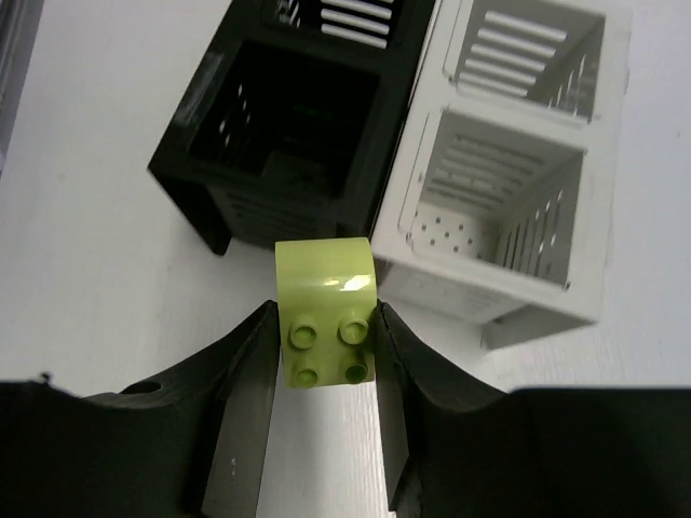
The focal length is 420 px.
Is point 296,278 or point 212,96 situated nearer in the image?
point 296,278

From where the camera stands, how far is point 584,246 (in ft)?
0.64

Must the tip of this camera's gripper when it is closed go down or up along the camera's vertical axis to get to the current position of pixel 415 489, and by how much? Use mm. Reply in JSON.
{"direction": "down", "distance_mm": 21}

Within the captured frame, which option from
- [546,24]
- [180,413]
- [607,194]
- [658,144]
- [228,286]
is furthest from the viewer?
[658,144]

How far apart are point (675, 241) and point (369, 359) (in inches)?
13.04

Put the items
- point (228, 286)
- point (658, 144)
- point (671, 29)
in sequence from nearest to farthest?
point (228, 286), point (658, 144), point (671, 29)

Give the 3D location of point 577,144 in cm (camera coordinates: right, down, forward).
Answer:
(11.5, -6.0, 20.9)

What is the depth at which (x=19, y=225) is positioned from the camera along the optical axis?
32.0cm

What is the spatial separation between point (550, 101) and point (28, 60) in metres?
0.43

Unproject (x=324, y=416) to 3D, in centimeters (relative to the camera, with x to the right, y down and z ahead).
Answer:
(-1.5, 10.3, 28.9)

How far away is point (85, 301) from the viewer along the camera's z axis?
0.30 meters

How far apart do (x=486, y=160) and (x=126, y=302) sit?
263 millimetres

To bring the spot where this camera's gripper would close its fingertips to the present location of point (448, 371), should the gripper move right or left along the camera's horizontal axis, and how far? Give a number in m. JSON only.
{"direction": "right", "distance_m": 0.028}

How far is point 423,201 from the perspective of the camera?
309mm

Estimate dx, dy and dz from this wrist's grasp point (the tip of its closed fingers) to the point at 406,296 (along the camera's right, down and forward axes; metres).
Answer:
(0.046, 0.004, 0.129)

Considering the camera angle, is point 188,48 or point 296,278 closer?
point 296,278

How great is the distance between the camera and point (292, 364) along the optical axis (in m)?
0.14

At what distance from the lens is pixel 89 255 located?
1.034 ft

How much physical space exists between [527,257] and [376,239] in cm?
10.8

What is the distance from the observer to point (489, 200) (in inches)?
11.00

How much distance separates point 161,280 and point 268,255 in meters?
0.08

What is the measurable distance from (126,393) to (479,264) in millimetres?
153

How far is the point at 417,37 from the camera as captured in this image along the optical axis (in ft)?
0.74

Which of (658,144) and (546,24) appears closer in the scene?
(546,24)

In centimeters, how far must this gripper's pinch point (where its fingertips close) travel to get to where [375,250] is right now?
4.9

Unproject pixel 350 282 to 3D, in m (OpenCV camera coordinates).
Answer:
(0.001, 0.005, 0.134)

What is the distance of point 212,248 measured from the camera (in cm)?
30.3
